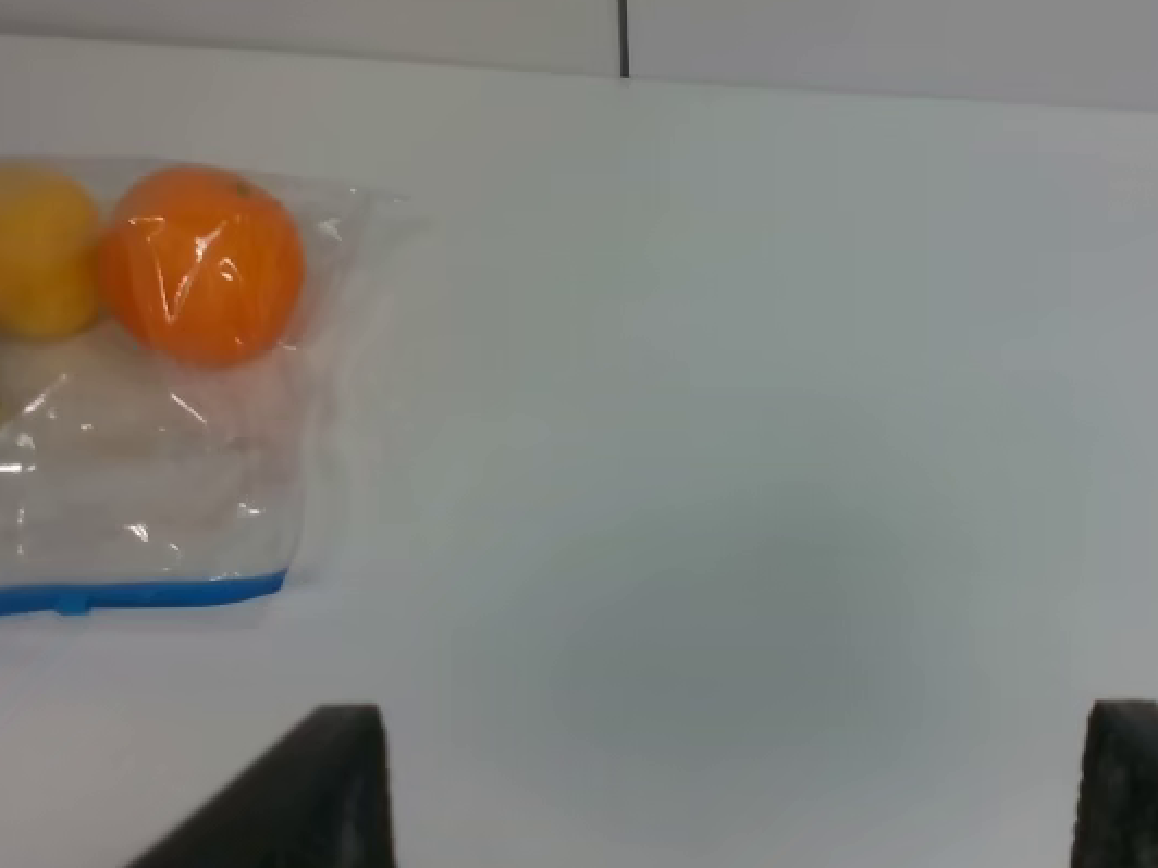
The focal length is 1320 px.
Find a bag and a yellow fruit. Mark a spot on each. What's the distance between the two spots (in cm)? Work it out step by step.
Bag: pixel (159, 290), depth ≈ 49.1 cm
Yellow fruit: pixel (44, 209), depth ≈ 49.7 cm
Offset in the image plane ≈ 5.4 cm
Depth offset = 49.7 - 49.1 = 0.6 cm
Total distance = √(offset in the image plane² + depth offset²) = √(5.4² + 0.6²) = 5.4 cm
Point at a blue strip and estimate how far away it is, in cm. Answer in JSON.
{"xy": [136, 594], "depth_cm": 44.0}
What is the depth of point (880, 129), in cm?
65.0
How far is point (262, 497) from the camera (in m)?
0.486
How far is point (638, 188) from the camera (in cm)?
61.0
